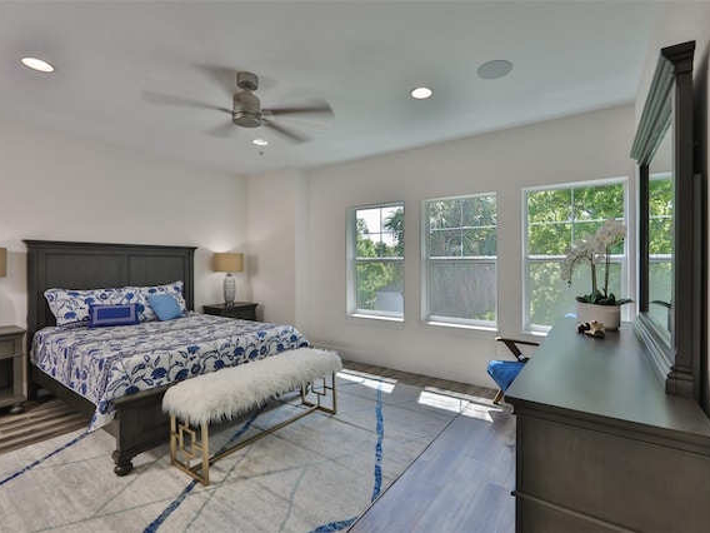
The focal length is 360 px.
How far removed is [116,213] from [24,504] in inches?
122

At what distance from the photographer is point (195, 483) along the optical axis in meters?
2.21

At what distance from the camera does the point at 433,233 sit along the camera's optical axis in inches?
168

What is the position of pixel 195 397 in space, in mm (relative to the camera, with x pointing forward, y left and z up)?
(2296, 1006, -828)

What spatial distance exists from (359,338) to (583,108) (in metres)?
3.49

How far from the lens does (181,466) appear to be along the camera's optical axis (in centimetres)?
236

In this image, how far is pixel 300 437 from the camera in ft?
9.08

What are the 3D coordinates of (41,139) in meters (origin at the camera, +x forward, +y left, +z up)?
(3.71, 3.16, 1.28)

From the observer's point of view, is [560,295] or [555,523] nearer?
[555,523]

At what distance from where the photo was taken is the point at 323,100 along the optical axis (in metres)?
2.94

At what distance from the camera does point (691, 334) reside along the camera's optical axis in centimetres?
102

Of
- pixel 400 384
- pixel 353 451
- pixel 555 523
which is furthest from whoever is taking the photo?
pixel 400 384

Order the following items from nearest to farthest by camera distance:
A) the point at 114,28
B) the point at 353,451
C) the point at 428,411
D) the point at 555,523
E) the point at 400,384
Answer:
the point at 555,523
the point at 114,28
the point at 353,451
the point at 428,411
the point at 400,384

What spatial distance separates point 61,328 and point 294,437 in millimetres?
2559

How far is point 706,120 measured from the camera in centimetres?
105

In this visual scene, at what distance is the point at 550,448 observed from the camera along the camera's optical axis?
3.11 feet

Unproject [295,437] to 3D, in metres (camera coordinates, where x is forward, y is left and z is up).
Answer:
(2.77, 0.45, -1.31)

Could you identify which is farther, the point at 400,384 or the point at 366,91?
the point at 400,384

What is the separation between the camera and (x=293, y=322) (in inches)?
202

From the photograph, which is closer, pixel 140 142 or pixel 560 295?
pixel 560 295

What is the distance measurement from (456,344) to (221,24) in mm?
3487

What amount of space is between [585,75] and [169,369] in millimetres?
3668

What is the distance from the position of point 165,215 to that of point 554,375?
4.82 meters
